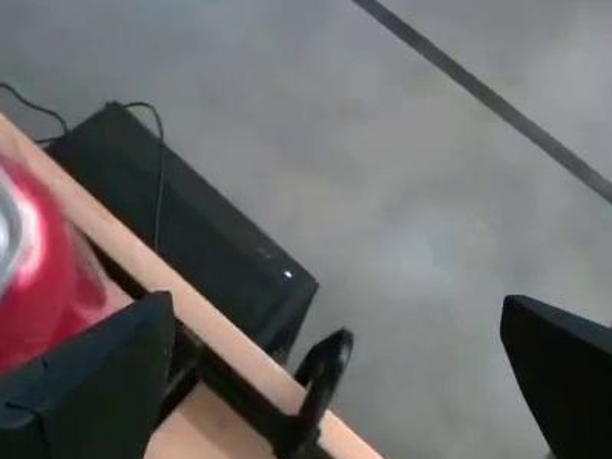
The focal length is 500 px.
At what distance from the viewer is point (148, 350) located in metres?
0.089

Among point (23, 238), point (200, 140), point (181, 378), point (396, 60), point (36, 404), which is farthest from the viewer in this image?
point (396, 60)

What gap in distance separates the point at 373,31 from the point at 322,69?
0.265 meters

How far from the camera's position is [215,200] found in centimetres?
78.8

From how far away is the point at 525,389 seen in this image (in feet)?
0.325

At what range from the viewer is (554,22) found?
1907 mm

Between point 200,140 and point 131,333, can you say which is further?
point 200,140

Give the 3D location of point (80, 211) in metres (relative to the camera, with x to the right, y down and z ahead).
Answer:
(-0.166, -0.014, 0.364)

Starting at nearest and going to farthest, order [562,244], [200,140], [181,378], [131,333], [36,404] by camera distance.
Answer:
[36,404], [131,333], [181,378], [200,140], [562,244]

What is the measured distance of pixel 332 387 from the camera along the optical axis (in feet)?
1.072

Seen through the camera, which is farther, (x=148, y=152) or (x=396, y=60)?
(x=396, y=60)

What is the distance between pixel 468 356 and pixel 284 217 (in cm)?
62.9

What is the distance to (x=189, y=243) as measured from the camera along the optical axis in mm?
752

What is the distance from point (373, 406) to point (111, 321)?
49.50 inches

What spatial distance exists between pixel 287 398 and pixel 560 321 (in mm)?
285

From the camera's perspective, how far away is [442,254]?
56.66 inches

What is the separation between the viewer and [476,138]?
1614 millimetres

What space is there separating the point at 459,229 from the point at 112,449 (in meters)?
1.484

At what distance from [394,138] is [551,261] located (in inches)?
23.83

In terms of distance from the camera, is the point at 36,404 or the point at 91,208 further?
the point at 91,208

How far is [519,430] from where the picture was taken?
130.5 centimetres

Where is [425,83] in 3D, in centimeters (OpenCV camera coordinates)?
(40.0, -48.8, 165.7)

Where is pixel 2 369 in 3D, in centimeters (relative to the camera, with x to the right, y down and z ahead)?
(-6.7, 3.1, 10.8)
